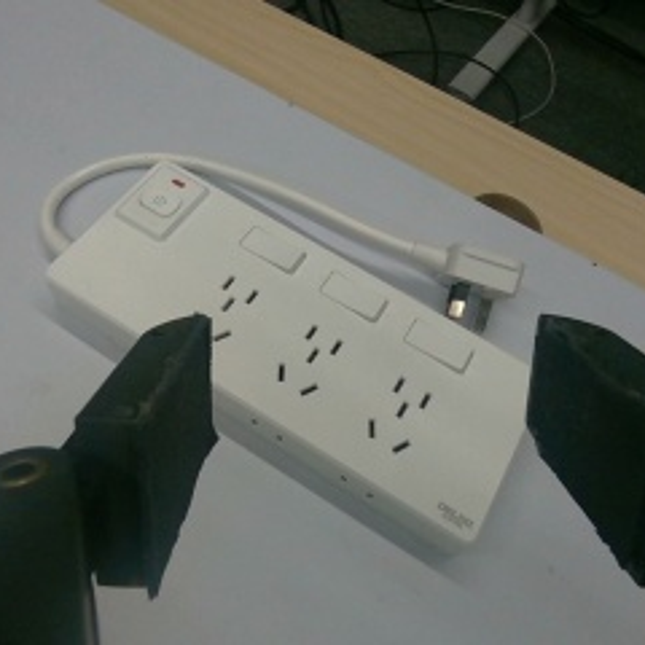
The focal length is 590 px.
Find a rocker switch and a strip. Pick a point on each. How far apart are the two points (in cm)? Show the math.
Rocker switch: pixel (159, 205), depth: about 27.6 cm
Strip: pixel (288, 391), depth: about 24.2 cm
Offset across the image: about 10.5 cm
Depth offset = 27.6 - 24.2 = 3.4 cm
Total distance = sqrt(offset across the image^2 + depth offset^2) = sqrt(10.5^2 + 3.4^2) = 11.0 cm
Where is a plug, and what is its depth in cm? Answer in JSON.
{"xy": [482, 275], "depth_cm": 27.0}
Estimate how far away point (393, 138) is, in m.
0.382
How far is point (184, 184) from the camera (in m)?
0.285
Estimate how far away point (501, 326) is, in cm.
29.6
